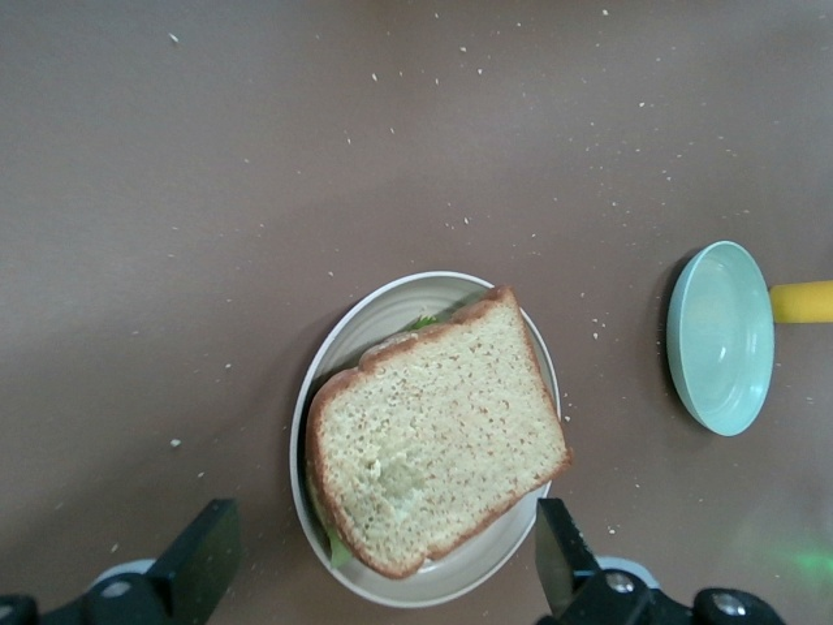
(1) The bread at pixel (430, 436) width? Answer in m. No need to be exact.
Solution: 0.14
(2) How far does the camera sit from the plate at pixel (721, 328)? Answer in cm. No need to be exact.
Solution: 54
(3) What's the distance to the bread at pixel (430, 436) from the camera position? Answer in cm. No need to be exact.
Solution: 26
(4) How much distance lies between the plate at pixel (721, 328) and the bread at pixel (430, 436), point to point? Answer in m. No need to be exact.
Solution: 0.43
